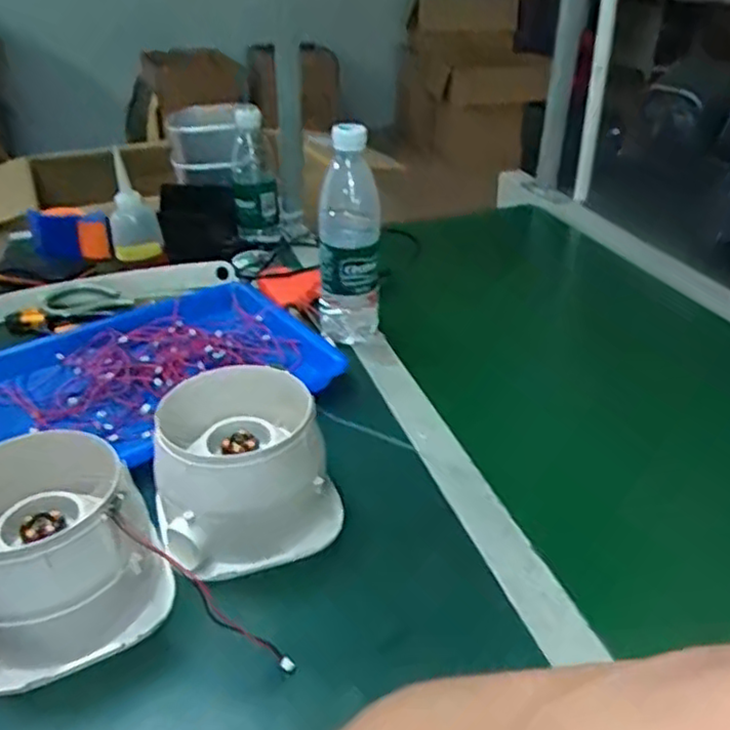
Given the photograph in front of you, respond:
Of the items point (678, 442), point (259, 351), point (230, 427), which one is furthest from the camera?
point (678, 442)

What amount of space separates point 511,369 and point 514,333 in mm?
63

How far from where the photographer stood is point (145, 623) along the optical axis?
0.459m

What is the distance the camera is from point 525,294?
1011 millimetres

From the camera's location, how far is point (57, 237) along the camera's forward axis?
2.955ft

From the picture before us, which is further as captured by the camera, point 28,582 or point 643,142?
point 643,142

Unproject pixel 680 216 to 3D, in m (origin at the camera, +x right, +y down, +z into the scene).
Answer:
(0.520, -0.245, 1.135)

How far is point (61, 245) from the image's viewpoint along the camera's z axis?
918 mm

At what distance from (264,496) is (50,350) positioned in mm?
379

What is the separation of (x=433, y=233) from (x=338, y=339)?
21.2cm

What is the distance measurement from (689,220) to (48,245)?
0.975m

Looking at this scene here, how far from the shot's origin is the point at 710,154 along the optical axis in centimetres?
109.5

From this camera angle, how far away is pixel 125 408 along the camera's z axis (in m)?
0.657

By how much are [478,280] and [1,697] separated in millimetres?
721

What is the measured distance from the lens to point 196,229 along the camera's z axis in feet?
3.021

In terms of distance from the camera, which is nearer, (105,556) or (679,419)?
(105,556)

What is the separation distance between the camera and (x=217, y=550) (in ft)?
1.619

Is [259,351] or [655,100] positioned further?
[655,100]

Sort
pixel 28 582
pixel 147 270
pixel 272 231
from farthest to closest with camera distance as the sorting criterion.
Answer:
pixel 272 231, pixel 147 270, pixel 28 582

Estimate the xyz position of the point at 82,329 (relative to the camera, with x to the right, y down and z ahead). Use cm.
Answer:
(-30.6, -3.8, 74.6)

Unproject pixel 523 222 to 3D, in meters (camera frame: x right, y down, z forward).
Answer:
(0.256, -0.230, 1.112)

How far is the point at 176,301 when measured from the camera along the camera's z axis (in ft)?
2.613

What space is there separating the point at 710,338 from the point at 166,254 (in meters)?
0.829
